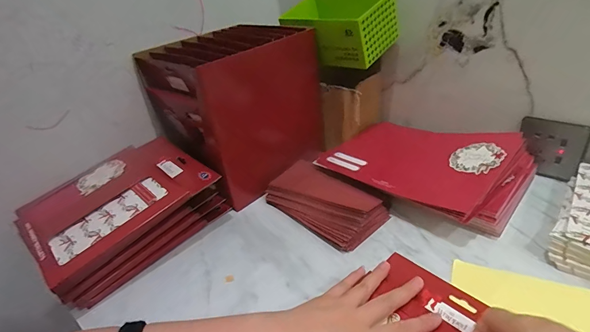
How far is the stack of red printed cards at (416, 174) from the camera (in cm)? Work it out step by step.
Opposite edges: (322, 153), (505, 227)
Actual size ≈ 31.8 cm
Size in the image = √((505 - 322)² + (227 - 153)²) = 197 px
Focal length ≈ 350 px
Distance = focal length × actual size / size in the image = 350 × 31.8 / 197 = 56.5 cm
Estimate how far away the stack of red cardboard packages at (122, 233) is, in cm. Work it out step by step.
Opposite edges: (42, 275), (220, 175)
Actual size ≈ 30.5 cm
Size in the image = √((220 - 42)² + (275 - 175)²) = 204 px
Distance = focal length × actual size / size in the image = 350 × 30.5 / 204 = 52.3 cm
